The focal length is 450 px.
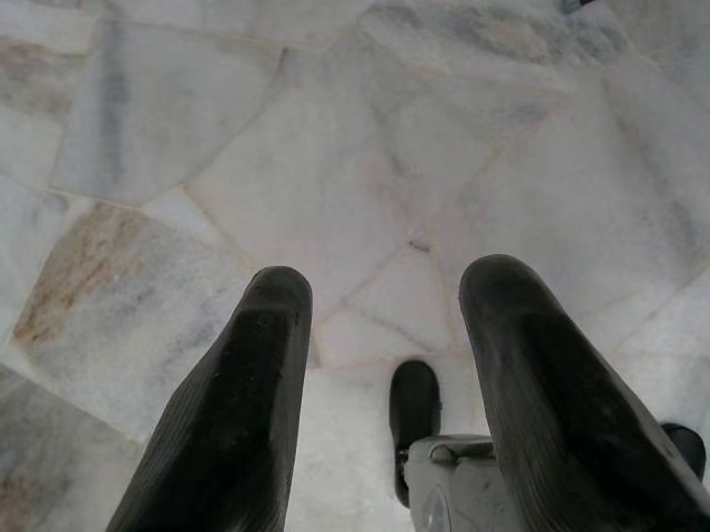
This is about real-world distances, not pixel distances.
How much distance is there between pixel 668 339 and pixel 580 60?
0.429m

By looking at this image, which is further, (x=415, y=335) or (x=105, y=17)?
(x=105, y=17)

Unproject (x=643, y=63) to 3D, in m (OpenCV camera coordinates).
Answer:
(0.424, -0.305, 0.667)

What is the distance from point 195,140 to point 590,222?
619 millimetres

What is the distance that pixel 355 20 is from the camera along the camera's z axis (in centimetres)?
71.5

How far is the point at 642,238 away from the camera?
644mm

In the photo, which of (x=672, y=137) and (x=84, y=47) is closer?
(x=672, y=137)

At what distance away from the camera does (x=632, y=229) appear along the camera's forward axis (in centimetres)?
64.6

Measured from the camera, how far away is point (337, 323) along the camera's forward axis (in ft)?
2.193

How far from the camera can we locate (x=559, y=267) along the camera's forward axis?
64.9cm

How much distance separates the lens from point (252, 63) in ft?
2.384

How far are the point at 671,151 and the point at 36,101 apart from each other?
1.026m

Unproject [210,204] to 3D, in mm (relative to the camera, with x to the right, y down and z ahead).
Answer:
(-235, -100, 709)

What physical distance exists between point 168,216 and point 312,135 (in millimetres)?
263

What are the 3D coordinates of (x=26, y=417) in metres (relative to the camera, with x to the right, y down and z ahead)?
(-0.526, 0.235, 0.708)

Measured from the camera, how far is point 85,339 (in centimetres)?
70.9

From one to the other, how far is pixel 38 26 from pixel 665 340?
3.741ft

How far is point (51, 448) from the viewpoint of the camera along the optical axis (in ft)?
2.289

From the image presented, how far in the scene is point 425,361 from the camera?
0.650m

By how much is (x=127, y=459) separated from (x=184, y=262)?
31.1cm

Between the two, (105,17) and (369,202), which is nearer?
(369,202)
